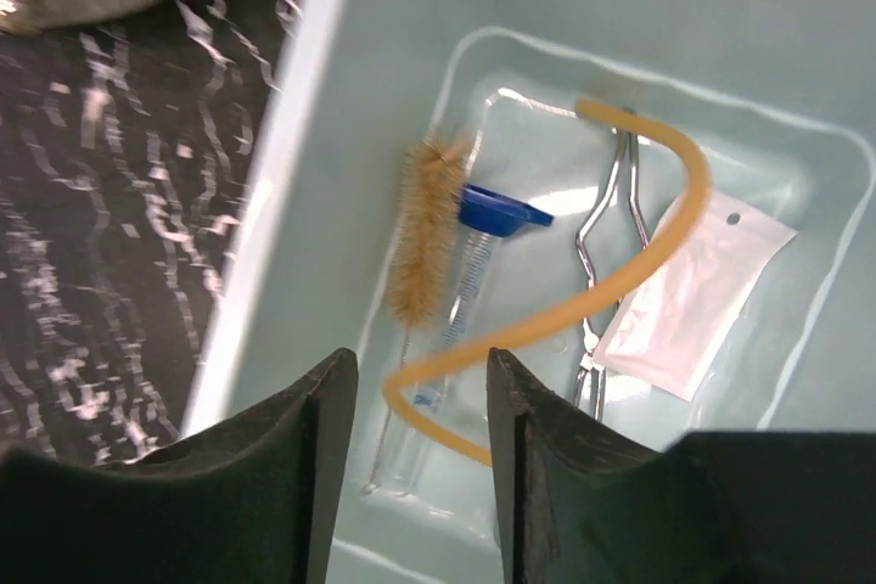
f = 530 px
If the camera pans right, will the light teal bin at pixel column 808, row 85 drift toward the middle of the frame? yes
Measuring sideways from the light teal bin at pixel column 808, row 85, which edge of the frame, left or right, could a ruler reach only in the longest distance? left
